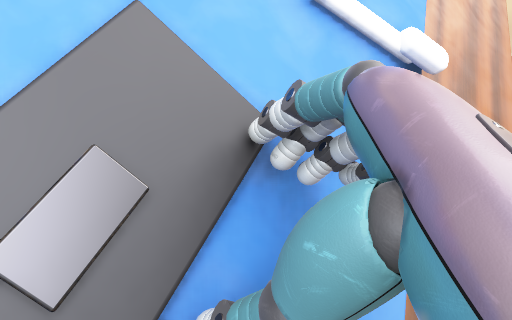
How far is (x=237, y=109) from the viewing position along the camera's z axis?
0.746 feet

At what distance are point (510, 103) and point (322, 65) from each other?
11.66 inches

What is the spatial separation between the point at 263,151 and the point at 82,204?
0.104m

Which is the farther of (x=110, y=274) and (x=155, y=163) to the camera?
(x=155, y=163)

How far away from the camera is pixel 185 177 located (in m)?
0.196

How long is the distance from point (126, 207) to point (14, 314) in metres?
0.053

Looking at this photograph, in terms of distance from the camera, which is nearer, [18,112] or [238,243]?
[18,112]

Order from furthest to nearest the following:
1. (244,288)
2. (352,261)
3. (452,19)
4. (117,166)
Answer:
(452,19) → (244,288) → (117,166) → (352,261)

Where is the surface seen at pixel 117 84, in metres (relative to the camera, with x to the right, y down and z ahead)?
(-0.063, -0.034, 0.193)

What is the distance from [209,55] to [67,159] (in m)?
0.103

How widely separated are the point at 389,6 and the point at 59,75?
0.297 metres

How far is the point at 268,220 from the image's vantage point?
0.727ft

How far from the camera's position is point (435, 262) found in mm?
80

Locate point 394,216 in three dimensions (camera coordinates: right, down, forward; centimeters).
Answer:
(3.1, 1.3, 9.3)

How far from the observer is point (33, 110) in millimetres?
168

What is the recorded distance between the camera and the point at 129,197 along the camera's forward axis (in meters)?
0.175

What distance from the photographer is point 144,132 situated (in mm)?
192

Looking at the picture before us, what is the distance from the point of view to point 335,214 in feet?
0.331

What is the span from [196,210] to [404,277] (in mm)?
120

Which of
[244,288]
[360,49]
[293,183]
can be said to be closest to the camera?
[244,288]

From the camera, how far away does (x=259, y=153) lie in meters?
0.233

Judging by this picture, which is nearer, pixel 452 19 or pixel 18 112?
pixel 18 112

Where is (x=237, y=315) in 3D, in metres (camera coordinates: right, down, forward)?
(-0.006, 0.052, 0.140)
